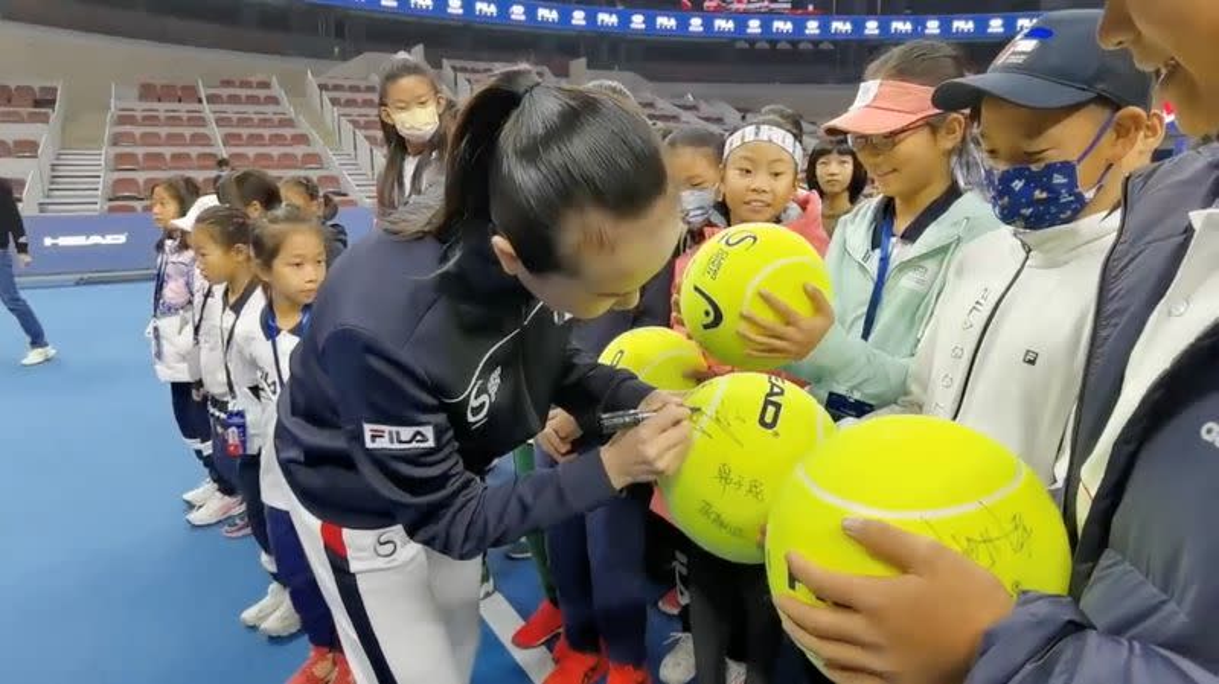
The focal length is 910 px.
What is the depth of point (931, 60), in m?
1.096
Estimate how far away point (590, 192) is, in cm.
74.5
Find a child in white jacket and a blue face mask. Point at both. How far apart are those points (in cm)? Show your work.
Child in white jacket: pixel (1047, 244), depth ≈ 86.3 cm
Blue face mask: pixel (1043, 191), depth ≈ 82.1 cm
Offset across the image ≈ 5.0 cm
Depth offset = 86.3 − 82.1 = 4.2 cm
Distance = √(offset across the image² + depth offset²) = √(5.0² + 4.2²) = 6.5 cm
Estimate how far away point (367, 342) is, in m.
0.801
